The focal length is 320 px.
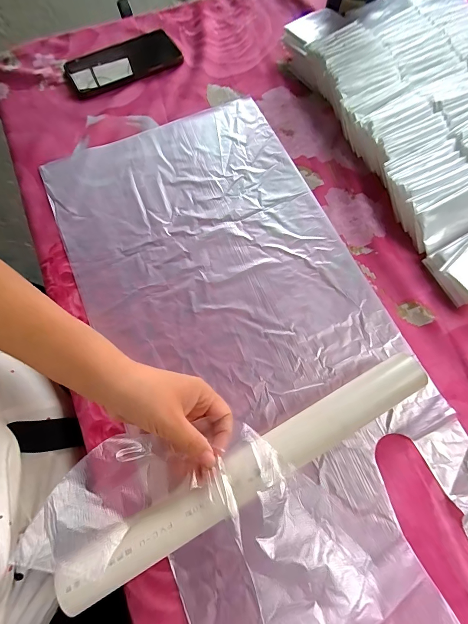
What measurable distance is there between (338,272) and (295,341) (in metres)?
0.10

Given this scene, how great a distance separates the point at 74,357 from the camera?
24.4 centimetres

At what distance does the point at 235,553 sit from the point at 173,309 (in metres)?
0.24

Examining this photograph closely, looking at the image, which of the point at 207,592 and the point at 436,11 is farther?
the point at 436,11

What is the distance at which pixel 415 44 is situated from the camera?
0.44 m

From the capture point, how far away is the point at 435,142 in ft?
1.30

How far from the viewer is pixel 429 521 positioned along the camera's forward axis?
0.30 metres

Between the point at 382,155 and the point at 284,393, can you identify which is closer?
the point at 284,393

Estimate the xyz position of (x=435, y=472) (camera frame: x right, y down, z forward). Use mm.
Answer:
(190, 154, 317)

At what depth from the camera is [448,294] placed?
1.245 feet

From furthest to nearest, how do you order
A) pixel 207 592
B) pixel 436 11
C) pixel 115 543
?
pixel 436 11, pixel 207 592, pixel 115 543

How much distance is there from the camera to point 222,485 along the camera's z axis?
256 millimetres

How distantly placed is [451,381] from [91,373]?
35.4 centimetres

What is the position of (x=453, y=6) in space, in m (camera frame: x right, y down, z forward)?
(0.298, -0.418, 0.471)

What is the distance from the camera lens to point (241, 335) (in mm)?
349

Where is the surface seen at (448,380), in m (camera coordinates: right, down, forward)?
(0.221, 0.072, 0.349)

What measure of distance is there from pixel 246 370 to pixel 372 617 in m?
0.21

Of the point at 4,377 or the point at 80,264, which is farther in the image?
the point at 80,264

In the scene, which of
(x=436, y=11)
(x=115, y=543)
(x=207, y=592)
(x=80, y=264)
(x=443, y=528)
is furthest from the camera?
(x=436, y=11)

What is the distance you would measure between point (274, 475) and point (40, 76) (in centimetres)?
57.7

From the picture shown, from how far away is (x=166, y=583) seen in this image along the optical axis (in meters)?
0.27

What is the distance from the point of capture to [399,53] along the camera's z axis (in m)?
0.43

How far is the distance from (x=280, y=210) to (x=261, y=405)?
0.23 meters
